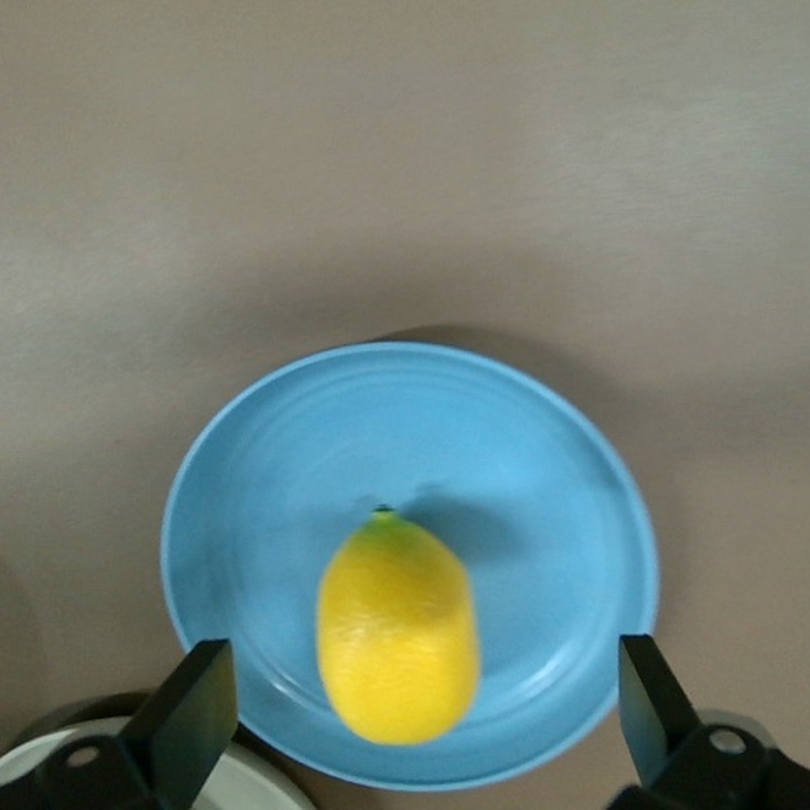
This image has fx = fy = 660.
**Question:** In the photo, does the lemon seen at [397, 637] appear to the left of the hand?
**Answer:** yes

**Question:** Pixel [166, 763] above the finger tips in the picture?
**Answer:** No.

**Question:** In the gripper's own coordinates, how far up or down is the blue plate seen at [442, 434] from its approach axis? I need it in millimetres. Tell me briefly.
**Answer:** It's 37 millimetres up.

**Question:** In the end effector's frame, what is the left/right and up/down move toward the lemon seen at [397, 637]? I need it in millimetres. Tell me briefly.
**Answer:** It's 14 millimetres left and 25 millimetres down.

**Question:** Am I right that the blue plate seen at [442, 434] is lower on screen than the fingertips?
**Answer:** No.

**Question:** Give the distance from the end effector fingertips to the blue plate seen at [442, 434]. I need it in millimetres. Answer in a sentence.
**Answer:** The straight-line distance between the gripper tips and the blue plate seen at [442, 434] is 110 millimetres.

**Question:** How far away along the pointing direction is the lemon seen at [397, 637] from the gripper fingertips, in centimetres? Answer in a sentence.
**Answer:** Ignoring sideways offset, the lemon seen at [397, 637] is ahead of the fingertips along the approach axis by 5.5 centimetres.

